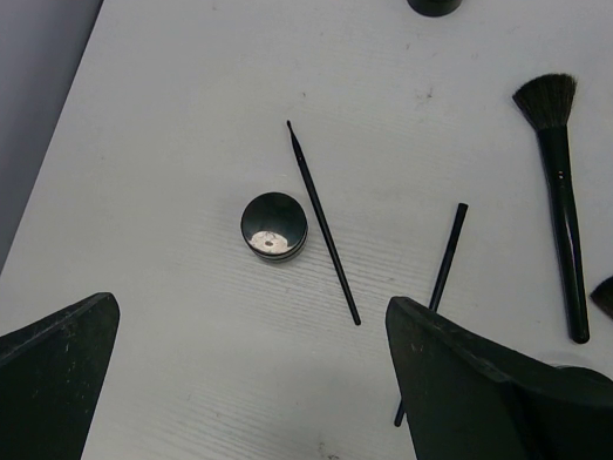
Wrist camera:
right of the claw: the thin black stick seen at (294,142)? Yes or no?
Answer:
Yes
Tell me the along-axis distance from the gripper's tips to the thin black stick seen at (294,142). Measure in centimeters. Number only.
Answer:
20.5
